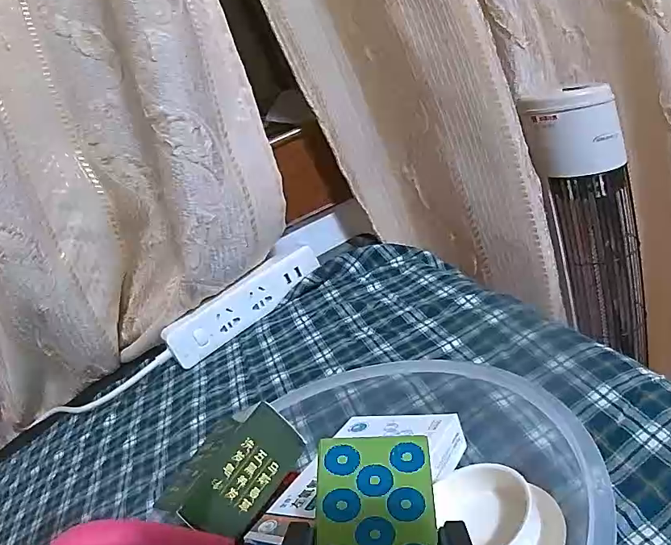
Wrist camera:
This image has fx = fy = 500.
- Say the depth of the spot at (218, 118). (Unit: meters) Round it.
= 0.46
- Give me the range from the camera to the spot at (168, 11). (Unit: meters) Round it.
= 0.41
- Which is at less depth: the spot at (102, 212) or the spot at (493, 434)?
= spot at (493, 434)
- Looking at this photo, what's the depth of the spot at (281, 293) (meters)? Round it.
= 0.53
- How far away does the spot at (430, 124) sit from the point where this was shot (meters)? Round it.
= 0.53
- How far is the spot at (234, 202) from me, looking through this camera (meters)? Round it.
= 0.47
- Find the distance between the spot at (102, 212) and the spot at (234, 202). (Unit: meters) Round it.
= 0.17
